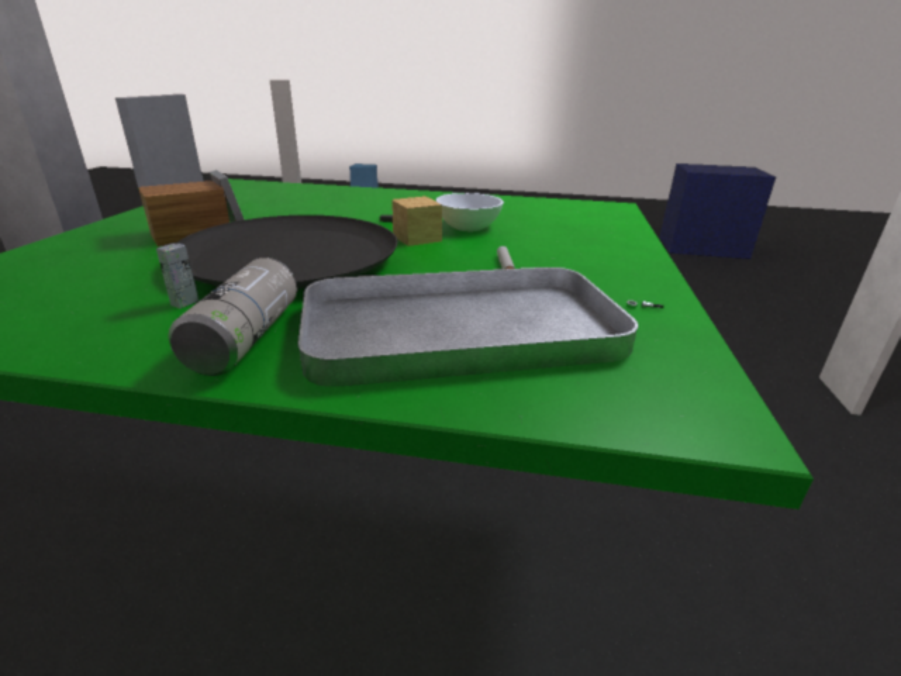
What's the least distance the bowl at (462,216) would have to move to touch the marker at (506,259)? about 3.6 in
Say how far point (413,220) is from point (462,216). about 3.3 in
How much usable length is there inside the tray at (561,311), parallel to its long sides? about 11.1 in
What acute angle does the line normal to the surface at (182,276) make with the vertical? about 90°
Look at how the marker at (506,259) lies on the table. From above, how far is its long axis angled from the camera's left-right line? about 88°
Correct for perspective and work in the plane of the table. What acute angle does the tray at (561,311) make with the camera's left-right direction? about 12°
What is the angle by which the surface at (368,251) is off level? about 0°
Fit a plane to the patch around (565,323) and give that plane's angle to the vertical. about 90°
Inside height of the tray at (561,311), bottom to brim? about 0.9 in
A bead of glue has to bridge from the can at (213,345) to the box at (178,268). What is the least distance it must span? about 2.2 in
